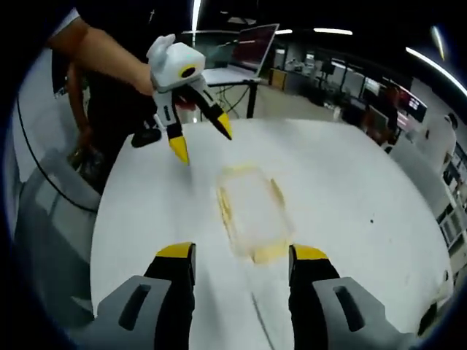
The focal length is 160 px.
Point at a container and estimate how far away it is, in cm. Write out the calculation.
Position in the image: (252, 211)
Edges: (223, 222), (285, 203)
Size in pixels = sqrt((285 - 223)**2 + (222 - 203)**2) = 65 px
Physical size ~ 11.1 cm
Distance = focal length * physical size / size in pixels = 160 * 11.1 / 65 = 27.3 cm
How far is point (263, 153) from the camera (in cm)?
38.9
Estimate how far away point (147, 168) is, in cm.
31.3
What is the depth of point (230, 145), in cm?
40.1
